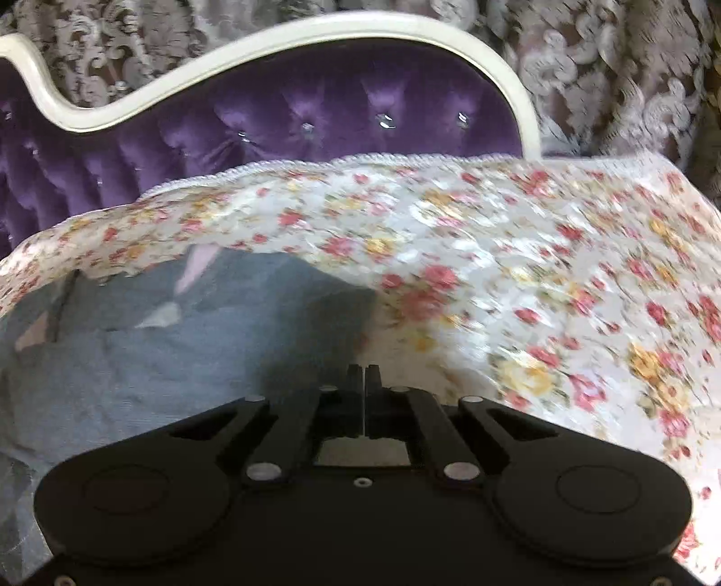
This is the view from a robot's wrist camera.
Prompt: What depth would a depth sensor at the camera report for the floral bedspread @ (x=540, y=280)? Report lengths in millimeters. Number only.
Response: 212

Prompt: What's the range from the camera to point (x=542, y=53)? Report lengths in millimeters. Number only.
Response: 325

Prompt: does the sweater @ (x=180, y=342) sit closer to the lens than point (x=488, y=218) does
Return a boolean.
Response: true

